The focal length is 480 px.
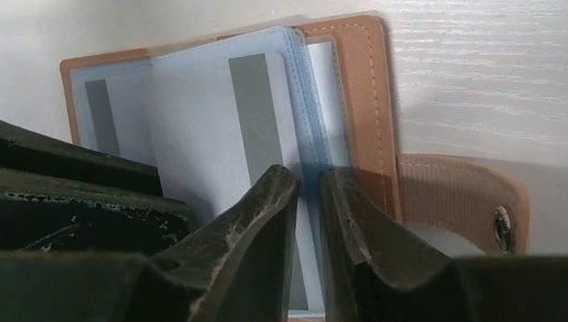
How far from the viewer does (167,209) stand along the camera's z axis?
6.48 inches

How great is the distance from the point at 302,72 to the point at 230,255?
78 millimetres

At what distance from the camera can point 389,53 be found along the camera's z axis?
0.13m

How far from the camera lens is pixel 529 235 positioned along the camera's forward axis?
0.12 meters

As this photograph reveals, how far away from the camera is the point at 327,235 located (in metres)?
0.13

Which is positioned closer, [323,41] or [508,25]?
[508,25]

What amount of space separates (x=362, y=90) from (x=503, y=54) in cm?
4.0

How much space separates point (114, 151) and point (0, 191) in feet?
0.22

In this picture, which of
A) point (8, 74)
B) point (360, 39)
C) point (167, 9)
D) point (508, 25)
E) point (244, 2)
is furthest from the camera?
point (8, 74)

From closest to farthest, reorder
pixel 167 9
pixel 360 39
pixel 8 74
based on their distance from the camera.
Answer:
pixel 360 39, pixel 167 9, pixel 8 74

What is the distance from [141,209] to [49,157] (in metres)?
0.04

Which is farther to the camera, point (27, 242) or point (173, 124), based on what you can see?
point (173, 124)

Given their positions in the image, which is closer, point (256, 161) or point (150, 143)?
point (256, 161)

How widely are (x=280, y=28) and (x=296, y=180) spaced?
0.05 meters

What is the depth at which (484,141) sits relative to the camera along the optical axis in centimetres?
12.6

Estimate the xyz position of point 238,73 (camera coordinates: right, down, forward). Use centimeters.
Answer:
(-1.4, -2.9, 15.6)

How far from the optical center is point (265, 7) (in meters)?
0.15

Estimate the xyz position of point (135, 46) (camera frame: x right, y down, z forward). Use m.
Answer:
(-0.060, -0.047, 0.197)

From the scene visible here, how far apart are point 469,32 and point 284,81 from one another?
0.184 feet

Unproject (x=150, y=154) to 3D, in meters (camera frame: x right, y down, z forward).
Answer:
(-0.052, -0.003, 0.192)

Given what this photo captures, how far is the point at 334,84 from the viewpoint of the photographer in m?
0.14

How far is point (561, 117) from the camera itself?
0.371ft

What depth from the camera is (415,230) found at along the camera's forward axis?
0.466 feet
